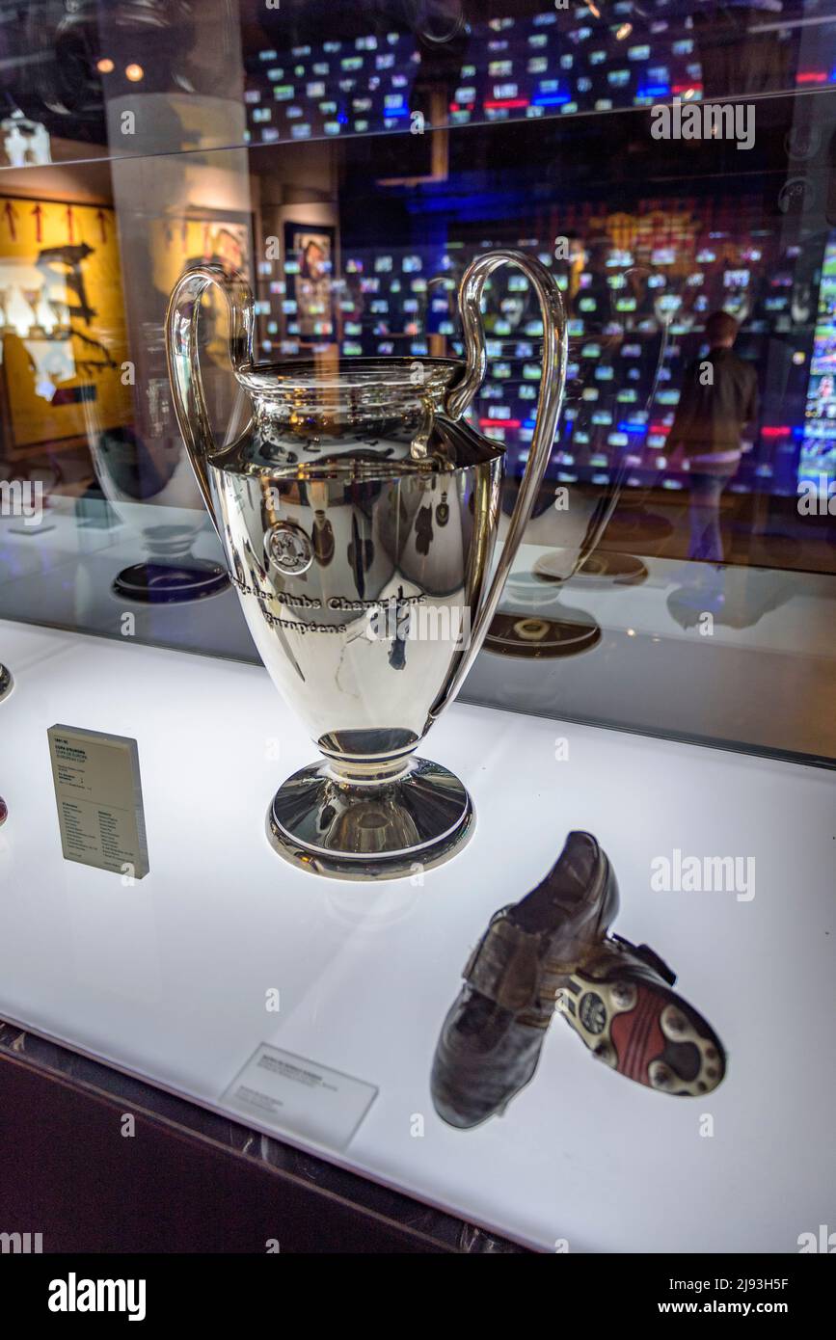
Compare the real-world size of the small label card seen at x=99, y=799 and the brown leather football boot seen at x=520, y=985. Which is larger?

the brown leather football boot

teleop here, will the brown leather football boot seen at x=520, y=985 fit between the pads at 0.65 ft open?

yes

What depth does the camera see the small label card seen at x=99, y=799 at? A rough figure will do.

5 ft

